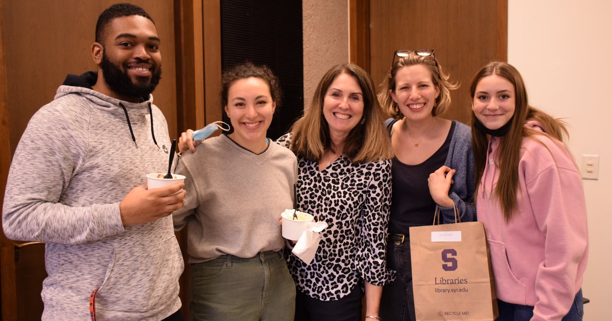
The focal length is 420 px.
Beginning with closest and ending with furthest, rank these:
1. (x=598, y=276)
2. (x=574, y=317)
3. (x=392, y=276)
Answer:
(x=574, y=317), (x=392, y=276), (x=598, y=276)

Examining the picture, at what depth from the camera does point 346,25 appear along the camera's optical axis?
3488mm

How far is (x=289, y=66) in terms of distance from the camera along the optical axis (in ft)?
9.86

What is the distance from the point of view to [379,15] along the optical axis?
3416 mm

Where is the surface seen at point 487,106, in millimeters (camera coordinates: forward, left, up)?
(1641, -703, 210)

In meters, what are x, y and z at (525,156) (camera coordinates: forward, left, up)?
(1.55, -0.80, 0.01)

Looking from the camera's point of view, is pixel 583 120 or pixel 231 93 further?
pixel 583 120

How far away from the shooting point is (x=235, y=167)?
1645mm

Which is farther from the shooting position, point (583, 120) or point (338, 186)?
point (583, 120)

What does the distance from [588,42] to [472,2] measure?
79cm

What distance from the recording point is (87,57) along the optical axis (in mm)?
2076

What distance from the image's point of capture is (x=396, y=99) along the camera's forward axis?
2.03 metres

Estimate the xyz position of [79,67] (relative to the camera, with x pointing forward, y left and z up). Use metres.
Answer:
(2.05, 1.09, 0.45)

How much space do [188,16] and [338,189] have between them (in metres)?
1.38

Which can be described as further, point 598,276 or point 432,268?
point 598,276

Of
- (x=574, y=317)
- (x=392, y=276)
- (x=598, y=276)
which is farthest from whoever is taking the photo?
(x=598, y=276)

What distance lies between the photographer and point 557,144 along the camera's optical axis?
1537mm

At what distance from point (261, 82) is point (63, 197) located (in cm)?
81

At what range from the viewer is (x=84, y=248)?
126cm

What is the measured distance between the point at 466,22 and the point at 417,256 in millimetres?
1889

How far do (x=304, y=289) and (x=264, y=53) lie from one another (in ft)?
5.36

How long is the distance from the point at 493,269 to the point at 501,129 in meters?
0.55

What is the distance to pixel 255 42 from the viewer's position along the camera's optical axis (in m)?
2.77
